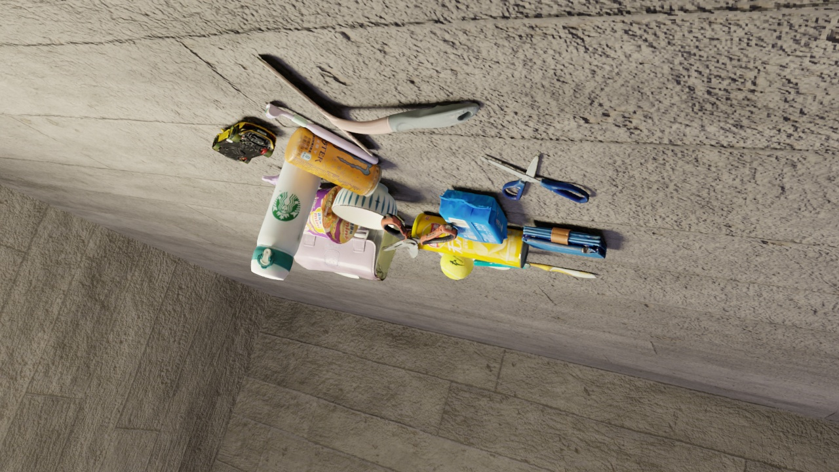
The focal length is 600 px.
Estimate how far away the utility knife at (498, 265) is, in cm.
124.1
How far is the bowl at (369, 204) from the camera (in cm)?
107.5
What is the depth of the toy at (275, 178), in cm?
111.8
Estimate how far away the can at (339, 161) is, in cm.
93.5
